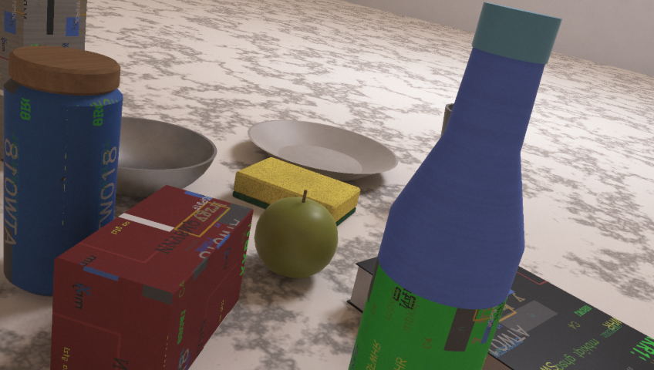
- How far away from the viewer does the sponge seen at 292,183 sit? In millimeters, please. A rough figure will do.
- About 573 mm from the camera.
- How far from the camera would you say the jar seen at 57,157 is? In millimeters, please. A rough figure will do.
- Maybe 340 mm.
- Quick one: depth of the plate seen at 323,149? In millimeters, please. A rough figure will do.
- Around 772 mm.
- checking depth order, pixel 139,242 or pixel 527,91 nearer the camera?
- The nearer one is pixel 527,91.
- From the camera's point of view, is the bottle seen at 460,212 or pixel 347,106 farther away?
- Looks like pixel 347,106.
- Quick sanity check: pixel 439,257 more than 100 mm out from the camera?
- Yep
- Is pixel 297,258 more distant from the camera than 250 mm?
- Yep
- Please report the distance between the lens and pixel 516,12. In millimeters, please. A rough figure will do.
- Close to 213 mm.
